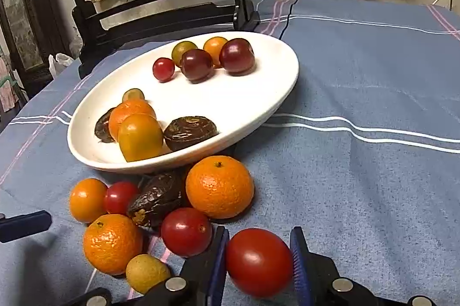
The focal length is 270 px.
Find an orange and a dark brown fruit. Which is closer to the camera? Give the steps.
Orange: at (218, 183), depth ≈ 15.7 cm
Dark brown fruit: at (184, 131), depth ≈ 19.4 cm
Depths: 15.7 < 19.4
Answer: orange
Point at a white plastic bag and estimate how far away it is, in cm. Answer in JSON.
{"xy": [57, 65], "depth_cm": 94.5}
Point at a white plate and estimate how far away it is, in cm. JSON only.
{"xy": [237, 103], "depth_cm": 25.6}
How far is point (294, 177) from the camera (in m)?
0.190
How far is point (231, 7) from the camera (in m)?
0.380
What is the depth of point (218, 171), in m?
0.162
